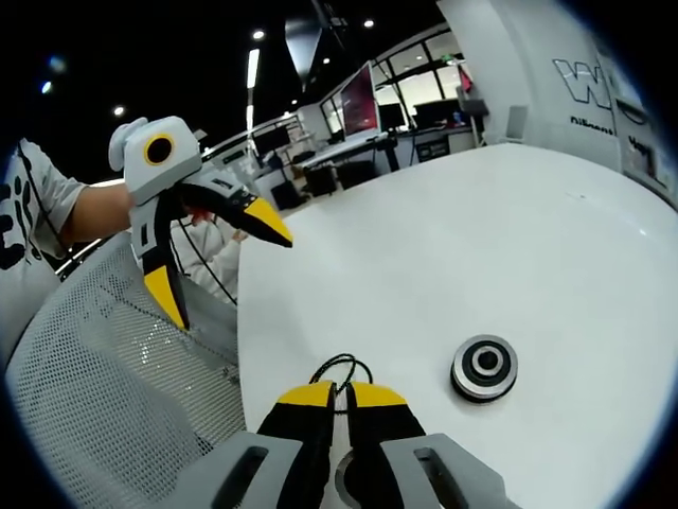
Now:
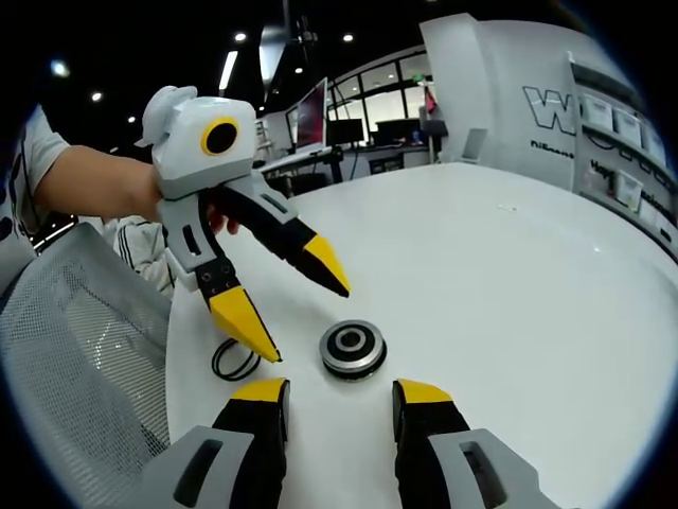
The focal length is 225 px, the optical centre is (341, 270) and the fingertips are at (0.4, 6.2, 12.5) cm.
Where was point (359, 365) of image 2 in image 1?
[493, 392]
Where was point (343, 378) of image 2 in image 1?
[472, 401]
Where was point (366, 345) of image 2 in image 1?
[502, 369]
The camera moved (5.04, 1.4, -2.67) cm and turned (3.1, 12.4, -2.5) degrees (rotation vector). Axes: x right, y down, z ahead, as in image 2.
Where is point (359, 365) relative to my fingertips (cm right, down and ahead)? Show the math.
Same point in image 1: (493, 392)
Lens distortion: too large to triangulate
Depth ≈ 12.4 cm
Right of the camera ≈ 1.1 cm
Down from the camera ≈ 5.6 cm
From the fingertips = (right, down, depth) - fingertips = (1.1, 5.6, 12.4) - (0.4, 6.2, 12.5) = (0.7, -0.6, -0.1) cm
Between the fingers? yes
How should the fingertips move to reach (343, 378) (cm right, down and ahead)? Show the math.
Same point in image 1: (472, 401)
Lens distortion: too large to triangulate
Depth ≈ 13.2 cm
Right of the camera ≈ 0.2 cm
Down from the camera ≈ 6.9 cm
From the fingertips = (right, down, depth) - fingertips = (0.2, 6.9, 13.2) - (0.4, 6.2, 12.5) = (-0.2, 0.7, 0.7) cm
Between the fingers? maybe
